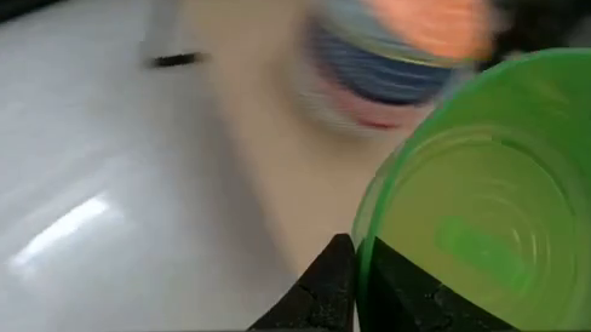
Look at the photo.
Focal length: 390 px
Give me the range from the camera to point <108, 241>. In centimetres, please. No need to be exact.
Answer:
Approximately 38 centimetres
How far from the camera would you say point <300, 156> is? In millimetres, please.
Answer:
Approximately 321 millimetres
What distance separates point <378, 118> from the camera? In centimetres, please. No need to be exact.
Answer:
Approximately 27 centimetres
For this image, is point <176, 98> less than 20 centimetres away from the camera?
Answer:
No
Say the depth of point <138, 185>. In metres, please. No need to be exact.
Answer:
Approximately 0.40 metres
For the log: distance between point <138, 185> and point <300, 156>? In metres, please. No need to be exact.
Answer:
Approximately 0.18 metres
